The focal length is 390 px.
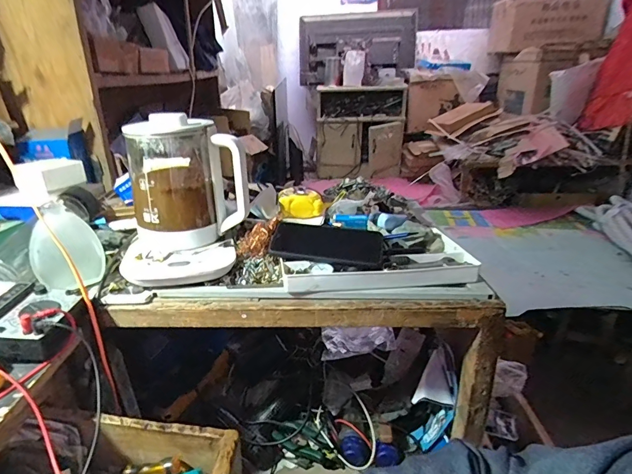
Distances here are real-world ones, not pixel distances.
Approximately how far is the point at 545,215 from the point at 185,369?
2.007 m

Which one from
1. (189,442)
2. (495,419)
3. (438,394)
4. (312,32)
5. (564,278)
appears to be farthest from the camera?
(312,32)

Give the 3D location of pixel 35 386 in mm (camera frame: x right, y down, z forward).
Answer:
(-322, 171, 422)

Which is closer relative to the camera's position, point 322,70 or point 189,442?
point 189,442

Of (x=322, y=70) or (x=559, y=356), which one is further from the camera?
(x=322, y=70)

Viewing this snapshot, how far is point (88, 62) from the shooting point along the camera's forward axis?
2.990 ft

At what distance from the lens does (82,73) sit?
0.915 meters

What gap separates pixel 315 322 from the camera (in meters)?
0.535

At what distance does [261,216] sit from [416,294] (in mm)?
271

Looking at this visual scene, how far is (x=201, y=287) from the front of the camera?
548 mm

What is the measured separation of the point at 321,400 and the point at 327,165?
2189 mm

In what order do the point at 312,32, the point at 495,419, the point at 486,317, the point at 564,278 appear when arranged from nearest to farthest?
the point at 486,317, the point at 495,419, the point at 564,278, the point at 312,32

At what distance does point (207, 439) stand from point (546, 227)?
2.008 metres

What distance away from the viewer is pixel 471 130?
8.546 ft

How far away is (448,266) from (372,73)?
7.713ft

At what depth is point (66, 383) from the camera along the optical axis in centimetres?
51.8

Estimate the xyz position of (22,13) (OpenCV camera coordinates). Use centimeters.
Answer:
(-68.9, -52.6, 86.0)

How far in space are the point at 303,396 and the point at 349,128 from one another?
217.0cm

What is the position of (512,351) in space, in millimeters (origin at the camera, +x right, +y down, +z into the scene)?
(743, 440, 1597)

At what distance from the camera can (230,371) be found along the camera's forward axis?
0.850m

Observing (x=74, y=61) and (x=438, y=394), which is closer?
(x=438, y=394)

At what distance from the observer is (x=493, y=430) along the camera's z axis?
1074 mm

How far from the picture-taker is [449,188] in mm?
2370
